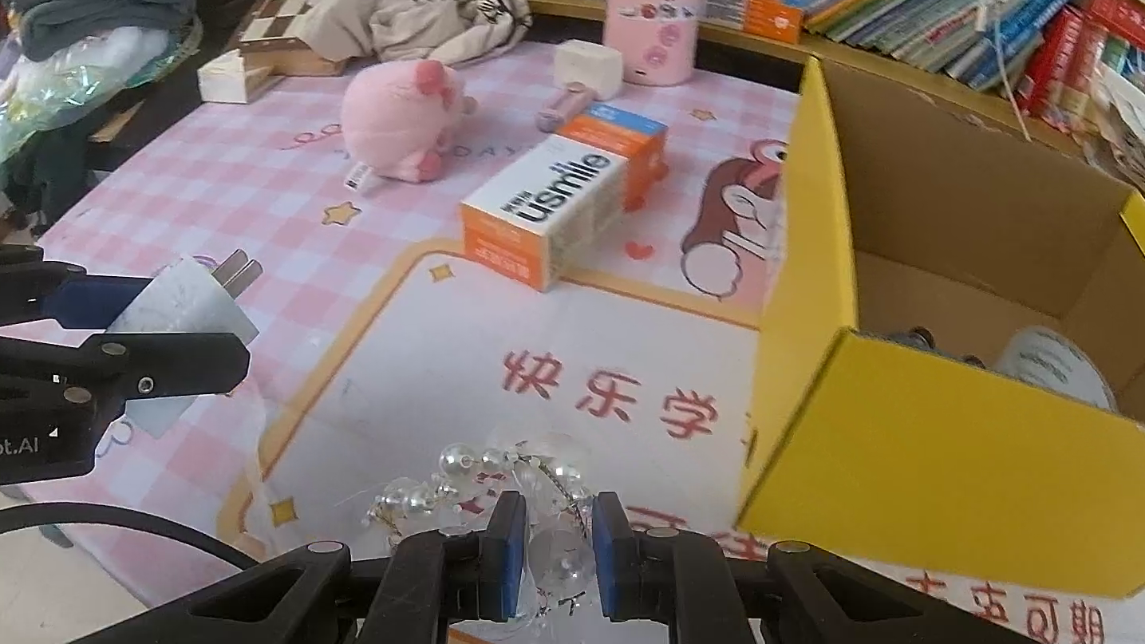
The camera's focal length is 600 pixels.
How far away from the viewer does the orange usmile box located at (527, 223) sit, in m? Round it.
0.29 m
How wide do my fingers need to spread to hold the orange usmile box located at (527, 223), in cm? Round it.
6 cm
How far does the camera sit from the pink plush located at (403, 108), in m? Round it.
0.35 m
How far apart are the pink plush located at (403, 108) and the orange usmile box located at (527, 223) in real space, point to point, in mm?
134 mm
